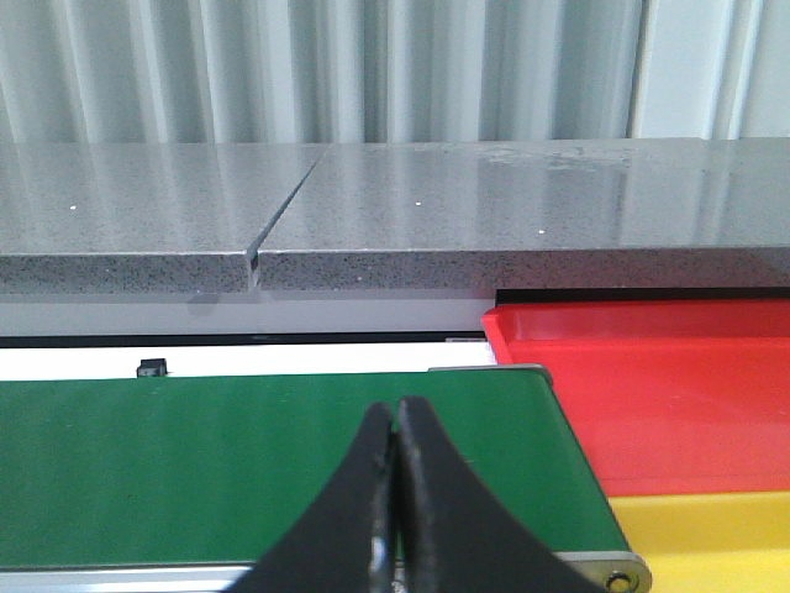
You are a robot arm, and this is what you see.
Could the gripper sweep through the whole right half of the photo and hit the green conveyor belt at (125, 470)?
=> No.
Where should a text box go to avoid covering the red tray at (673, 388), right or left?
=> Left.
